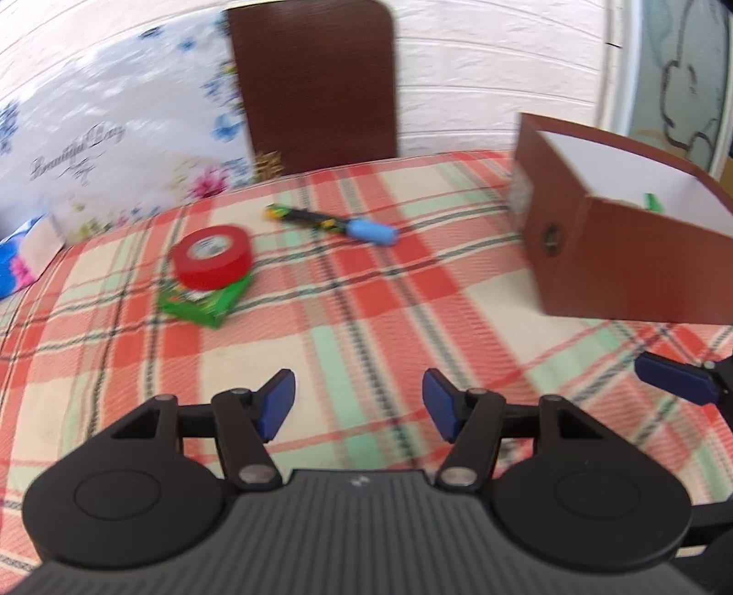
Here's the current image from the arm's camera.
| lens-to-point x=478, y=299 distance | 25.2 cm |
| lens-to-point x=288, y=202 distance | 36.7 cm |
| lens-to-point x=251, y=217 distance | 35.1 cm |
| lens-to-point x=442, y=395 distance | 11.0 cm |
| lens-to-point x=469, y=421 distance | 8.0 cm |
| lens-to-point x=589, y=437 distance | 6.8 cm |
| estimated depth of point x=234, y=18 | 28.6 cm |
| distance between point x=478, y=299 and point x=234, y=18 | 41.1 cm |
